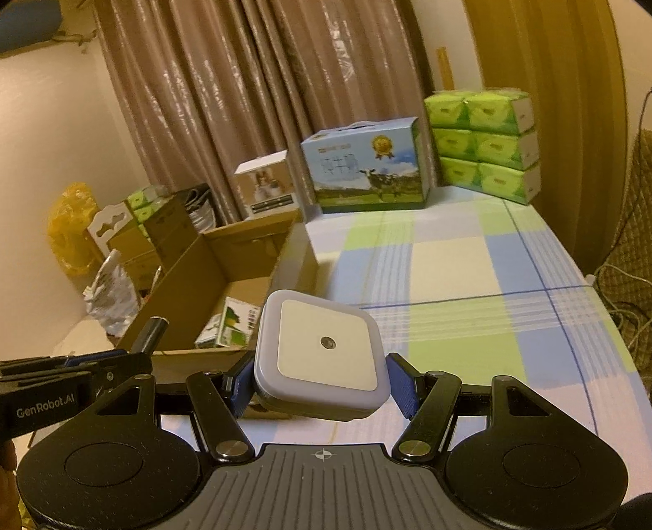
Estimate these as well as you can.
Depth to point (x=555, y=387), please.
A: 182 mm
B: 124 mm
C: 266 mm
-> C
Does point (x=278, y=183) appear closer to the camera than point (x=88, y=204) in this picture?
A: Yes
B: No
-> A
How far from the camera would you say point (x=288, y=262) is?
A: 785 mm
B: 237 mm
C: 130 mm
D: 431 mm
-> D
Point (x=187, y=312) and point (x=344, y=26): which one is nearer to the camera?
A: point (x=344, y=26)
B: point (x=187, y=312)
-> B
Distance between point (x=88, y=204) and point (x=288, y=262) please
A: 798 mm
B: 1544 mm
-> B
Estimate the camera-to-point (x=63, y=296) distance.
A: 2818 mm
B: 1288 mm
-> B
